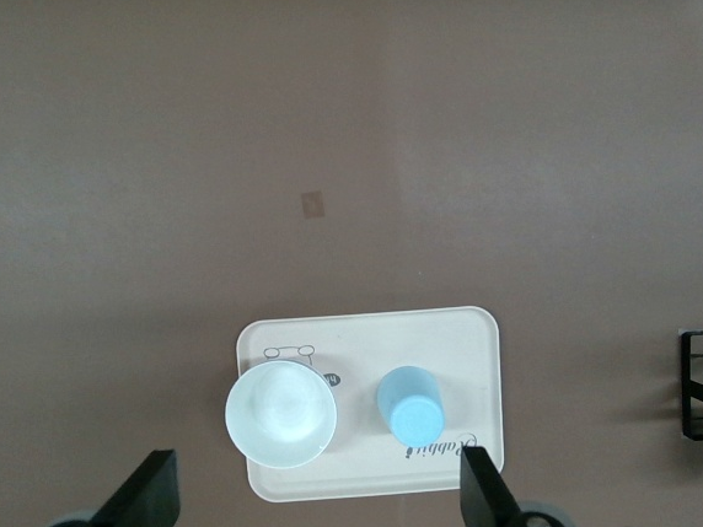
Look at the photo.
Which object lies further away from the lens, the surface at column 519, row 295 or the light blue cup at column 409, row 404? the surface at column 519, row 295
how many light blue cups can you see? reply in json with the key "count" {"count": 1}
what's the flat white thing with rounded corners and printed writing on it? a tray
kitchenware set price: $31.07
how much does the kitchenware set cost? $31.07
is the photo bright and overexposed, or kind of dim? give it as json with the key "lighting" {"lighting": "kind of dim"}
How far do you reckon the light blue cup at column 409, row 404 is from the white bowl at column 279, row 414? In inches, please. 6.4 inches
